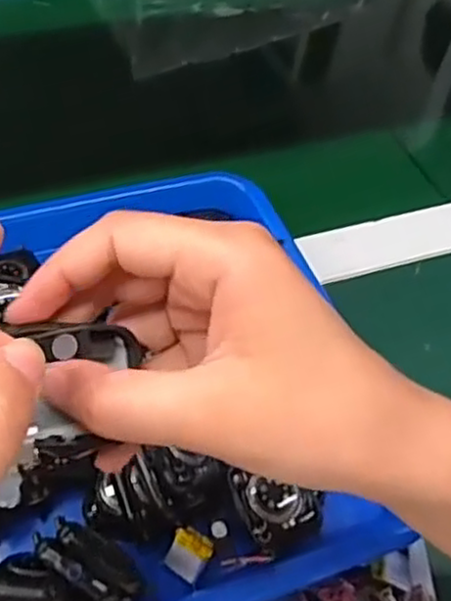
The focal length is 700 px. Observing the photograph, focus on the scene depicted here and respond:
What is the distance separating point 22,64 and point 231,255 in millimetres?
928

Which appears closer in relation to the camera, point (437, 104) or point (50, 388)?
point (50, 388)

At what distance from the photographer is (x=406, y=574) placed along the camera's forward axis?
13.89 inches

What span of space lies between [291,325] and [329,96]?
187.0 cm

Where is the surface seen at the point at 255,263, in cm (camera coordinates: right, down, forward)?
(0.9, -1.1, 20.3)

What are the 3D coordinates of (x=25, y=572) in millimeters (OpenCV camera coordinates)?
(-82, 110, 295)

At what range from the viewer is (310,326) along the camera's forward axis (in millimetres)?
204

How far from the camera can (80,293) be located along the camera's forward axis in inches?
8.52

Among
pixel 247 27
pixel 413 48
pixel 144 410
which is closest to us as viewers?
pixel 144 410

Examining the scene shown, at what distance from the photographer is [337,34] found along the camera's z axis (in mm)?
1803

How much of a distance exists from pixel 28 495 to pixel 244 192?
0.222 metres

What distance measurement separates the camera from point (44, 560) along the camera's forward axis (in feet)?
0.974

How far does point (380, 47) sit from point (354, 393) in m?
1.768

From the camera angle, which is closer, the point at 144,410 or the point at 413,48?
the point at 144,410

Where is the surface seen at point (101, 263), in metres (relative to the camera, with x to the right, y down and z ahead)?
(-0.038, -0.011, 0.210)

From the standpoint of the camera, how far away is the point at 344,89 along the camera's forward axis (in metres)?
1.932

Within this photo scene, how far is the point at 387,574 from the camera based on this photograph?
13.92 inches

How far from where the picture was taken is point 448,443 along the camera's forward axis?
21.9 centimetres

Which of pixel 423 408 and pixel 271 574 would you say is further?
pixel 271 574

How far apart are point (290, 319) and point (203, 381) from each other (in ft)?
0.099

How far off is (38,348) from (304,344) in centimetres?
7.4

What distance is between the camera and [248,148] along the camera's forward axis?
203.2 centimetres

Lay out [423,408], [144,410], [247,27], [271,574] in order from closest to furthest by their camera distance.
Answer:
[144,410] → [423,408] → [271,574] → [247,27]
